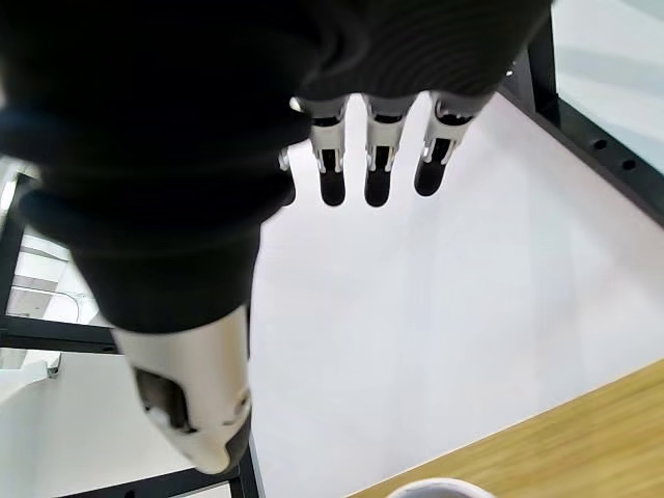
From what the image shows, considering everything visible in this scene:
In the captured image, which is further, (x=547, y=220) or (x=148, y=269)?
(x=547, y=220)

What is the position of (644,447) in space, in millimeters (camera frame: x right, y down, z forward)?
(221, 124, 216)

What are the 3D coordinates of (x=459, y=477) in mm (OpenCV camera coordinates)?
(118, 178, 273)

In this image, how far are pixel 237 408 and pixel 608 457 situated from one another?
285 mm

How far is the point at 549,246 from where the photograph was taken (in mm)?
340

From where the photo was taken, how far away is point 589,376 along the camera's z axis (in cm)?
28.3

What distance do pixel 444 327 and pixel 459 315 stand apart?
0.067 ft

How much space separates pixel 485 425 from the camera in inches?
12.44

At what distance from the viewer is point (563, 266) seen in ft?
1.071

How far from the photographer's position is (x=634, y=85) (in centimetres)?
33.7

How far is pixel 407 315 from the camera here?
1.334ft

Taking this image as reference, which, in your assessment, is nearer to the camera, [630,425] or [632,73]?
[630,425]

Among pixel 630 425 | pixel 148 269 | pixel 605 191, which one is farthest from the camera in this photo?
pixel 605 191

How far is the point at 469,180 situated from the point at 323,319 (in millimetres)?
273

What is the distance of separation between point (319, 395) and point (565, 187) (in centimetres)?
38.1

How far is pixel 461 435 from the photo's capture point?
0.326 m

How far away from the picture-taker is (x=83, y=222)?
0.049 m

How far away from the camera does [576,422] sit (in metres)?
0.242

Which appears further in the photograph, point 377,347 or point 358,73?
point 377,347

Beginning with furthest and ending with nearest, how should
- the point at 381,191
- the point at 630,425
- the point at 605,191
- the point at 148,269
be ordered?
the point at 605,191, the point at 630,425, the point at 381,191, the point at 148,269

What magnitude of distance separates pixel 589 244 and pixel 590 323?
0.079 meters

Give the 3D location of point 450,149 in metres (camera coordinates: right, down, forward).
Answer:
(0.054, -0.047, 0.134)

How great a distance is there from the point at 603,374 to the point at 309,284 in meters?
0.358
